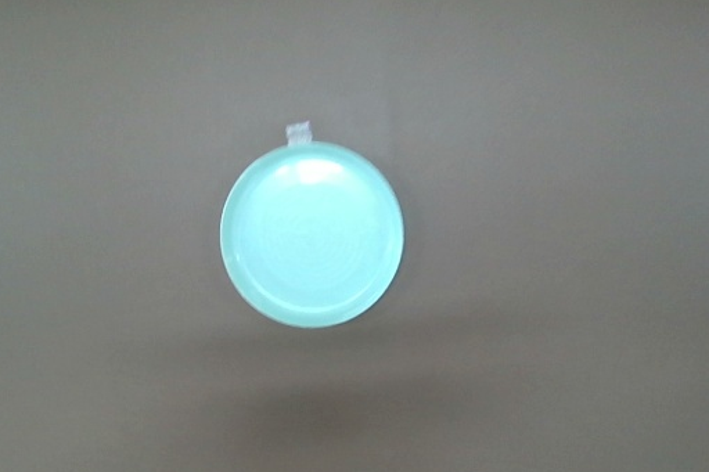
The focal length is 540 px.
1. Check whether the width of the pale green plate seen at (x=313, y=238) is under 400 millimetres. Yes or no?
yes
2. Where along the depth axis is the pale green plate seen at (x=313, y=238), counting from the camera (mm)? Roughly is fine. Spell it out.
five hundred fifty-one millimetres
